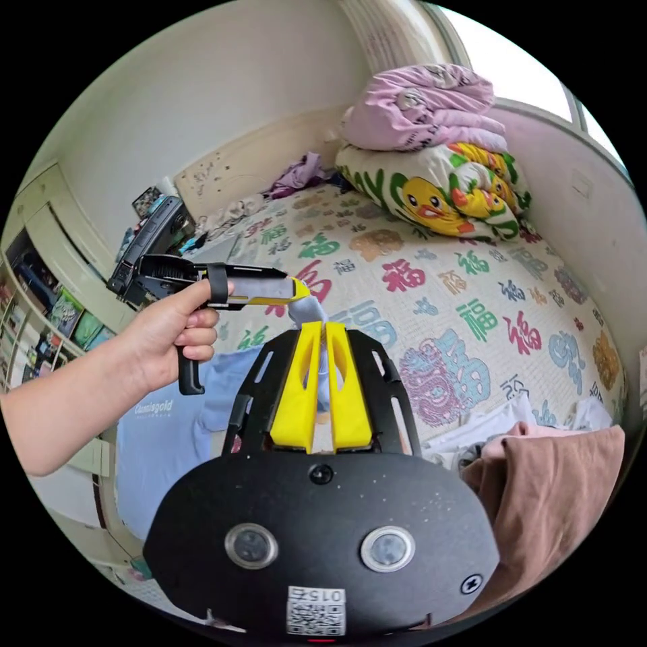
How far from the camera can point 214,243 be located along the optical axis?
54.13 inches

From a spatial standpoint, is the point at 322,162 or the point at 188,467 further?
the point at 322,162

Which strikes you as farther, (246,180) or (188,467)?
(246,180)

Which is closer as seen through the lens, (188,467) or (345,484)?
(345,484)

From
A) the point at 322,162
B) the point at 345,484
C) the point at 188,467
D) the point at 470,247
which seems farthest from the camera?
the point at 322,162

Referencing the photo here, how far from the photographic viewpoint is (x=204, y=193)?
1558mm

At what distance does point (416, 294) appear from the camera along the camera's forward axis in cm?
58.6

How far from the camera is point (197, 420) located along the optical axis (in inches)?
20.97

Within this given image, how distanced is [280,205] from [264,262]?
809 mm

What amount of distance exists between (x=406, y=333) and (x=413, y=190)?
535 millimetres

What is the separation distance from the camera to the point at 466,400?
1.252ft

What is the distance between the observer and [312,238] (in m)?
0.940

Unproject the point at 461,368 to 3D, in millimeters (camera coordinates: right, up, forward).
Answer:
(364, -108, 425)

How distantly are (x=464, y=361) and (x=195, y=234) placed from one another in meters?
2.302

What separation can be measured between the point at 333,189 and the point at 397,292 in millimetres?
1259

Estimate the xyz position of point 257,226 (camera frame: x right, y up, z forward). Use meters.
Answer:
(-0.513, 0.777, 1.272)

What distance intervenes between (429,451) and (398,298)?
0.453 meters

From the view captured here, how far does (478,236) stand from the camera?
0.631 metres

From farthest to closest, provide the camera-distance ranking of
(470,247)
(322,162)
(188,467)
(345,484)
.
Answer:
(322,162), (470,247), (188,467), (345,484)

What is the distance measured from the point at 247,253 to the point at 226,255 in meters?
0.218

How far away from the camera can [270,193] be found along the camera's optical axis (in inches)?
60.71

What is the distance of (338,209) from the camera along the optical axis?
107.2cm

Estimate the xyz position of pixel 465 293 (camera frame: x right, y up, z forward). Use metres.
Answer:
(0.479, 0.120, 0.540)
